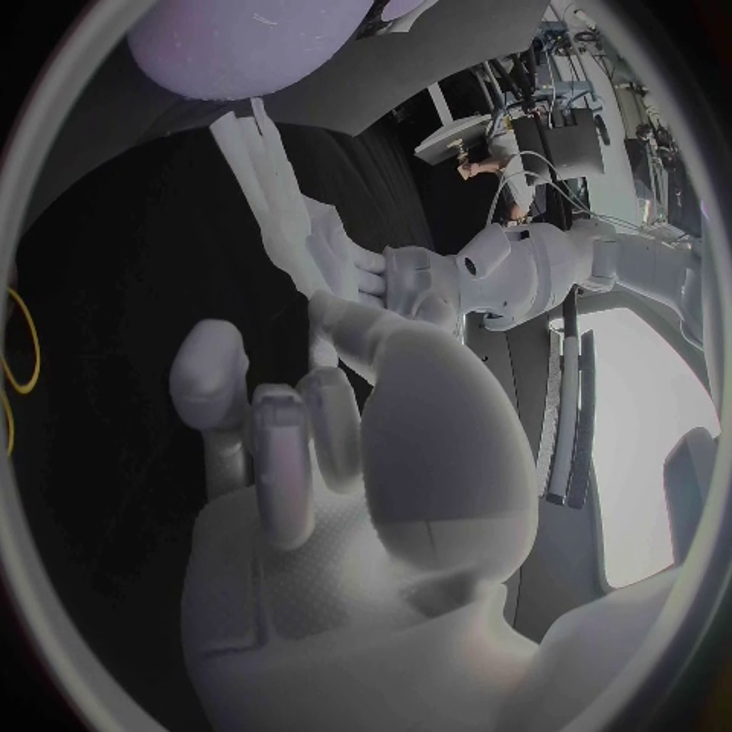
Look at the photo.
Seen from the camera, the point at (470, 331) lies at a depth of 229.6 centimetres.
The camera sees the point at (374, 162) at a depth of 136.9 centimetres.
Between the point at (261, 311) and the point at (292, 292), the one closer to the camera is the point at (261, 311).
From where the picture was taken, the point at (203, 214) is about 41.7 centimetres away.
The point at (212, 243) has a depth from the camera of 44.9 centimetres.
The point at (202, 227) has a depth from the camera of 41.8 centimetres.
